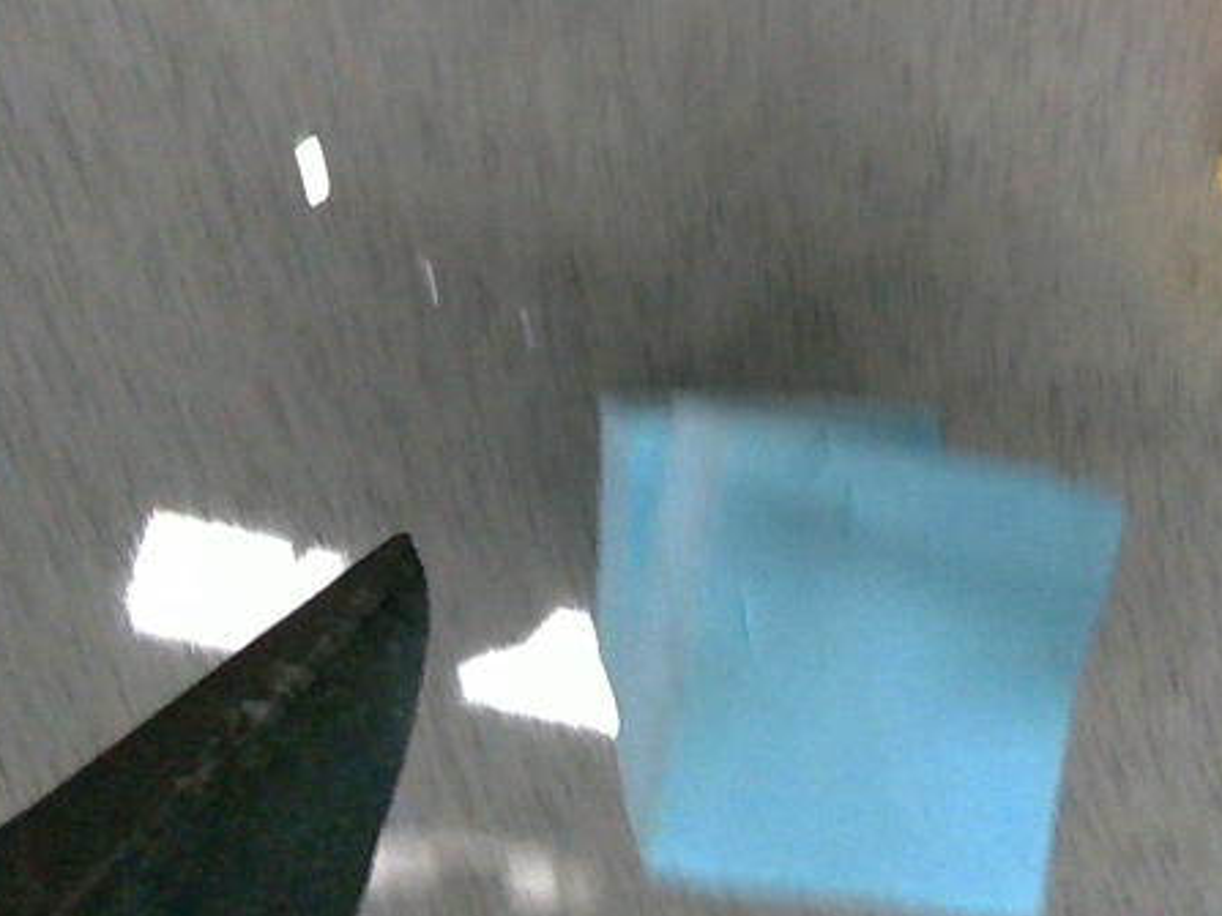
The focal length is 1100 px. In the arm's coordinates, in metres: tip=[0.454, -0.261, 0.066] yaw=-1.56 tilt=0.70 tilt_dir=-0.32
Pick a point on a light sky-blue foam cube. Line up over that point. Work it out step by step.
Light sky-blue foam cube: pixel (859, 627)
Spot straight below the gripper: (778, 568)
Offset right in the picture ~ 0.011 m
Offset up in the picture ~ -0.007 m
Picture right, in the arm's axes = (cos(yaw), sin(yaw)) = (cos(-1.56), sin(-1.56)) = (0.011, -1.000)
Picture up, in the arm's axes = (-sin(yaw), cos(yaw)) = (1.000, 0.011)
Move = offset right * picture right + offset up * picture up = 0.011 * (0.011, -1.000) + (-0.007) * (1.000, 0.011) = (-0.007, -0.011) m
New position = tip + move = (0.454, -0.261) + (-0.007, -0.011) = (0.447, -0.272) m
Distance to move = sqrt((-0.007)**2 + (-0.011)**2) = 0.013 m
Lined up before the move (within 0.02 m)? 0.013 < 0.02, so yes
